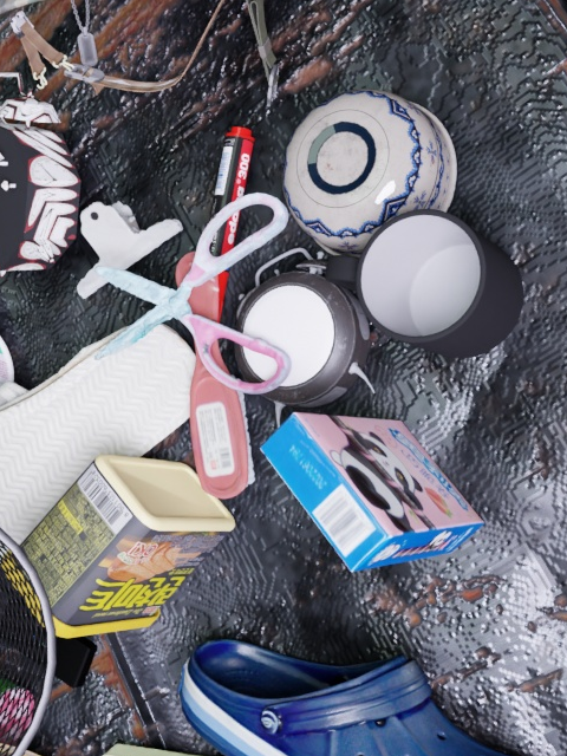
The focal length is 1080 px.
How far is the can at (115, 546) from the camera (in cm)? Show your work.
Opposite edges: (196, 473), (58, 635)
Physical size ≈ 14.4 cm
Apparent size = √((196 - 58)² + (635 - 473)²) = 213 px
Depth = focal length × physical size / apparent size = 1080 × 14.4 / 213 = 73.0 cm
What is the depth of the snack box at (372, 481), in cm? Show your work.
Opposite edges: (300, 412), (419, 559)
Physical size ≈ 11.1 cm
Apparent size = √((419 - 300)² + (559 - 412)²) = 189 px
Depth = focal length × physical size / apparent size = 1080 × 11.1 / 189 = 63.4 cm
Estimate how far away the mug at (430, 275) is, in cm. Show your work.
Opposite edges: (380, 227), (498, 345)
Physical size ≈ 10.3 cm
Apparent size = √((498 - 380)² + (345 - 227)²) = 167 px
Depth = focal length × physical size / apparent size = 1080 × 10.3 / 167 = 66.6 cm
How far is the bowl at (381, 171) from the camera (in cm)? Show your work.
Opposite edges: (284, 172), (457, 172)
Physical size ≈ 11.4 cm
Apparent size = 457 - 284 = 173 px
Depth = focal length × physical size / apparent size = 1080 × 11.4 / 173 = 71.2 cm
